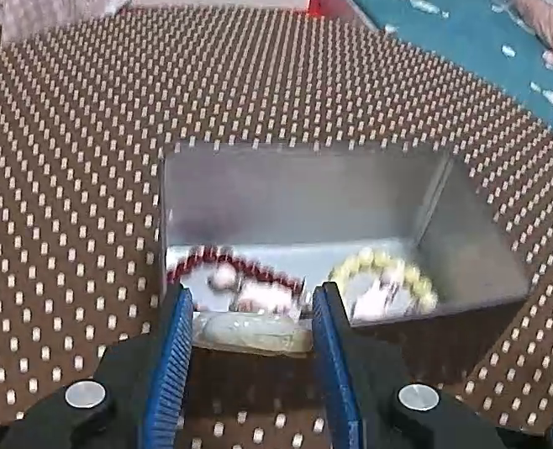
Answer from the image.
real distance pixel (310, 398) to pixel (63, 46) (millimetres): 368
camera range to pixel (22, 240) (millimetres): 261
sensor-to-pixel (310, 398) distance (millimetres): 213
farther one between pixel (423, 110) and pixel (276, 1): pixel (276, 1)
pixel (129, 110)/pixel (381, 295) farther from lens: pixel (129, 110)
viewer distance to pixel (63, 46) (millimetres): 414
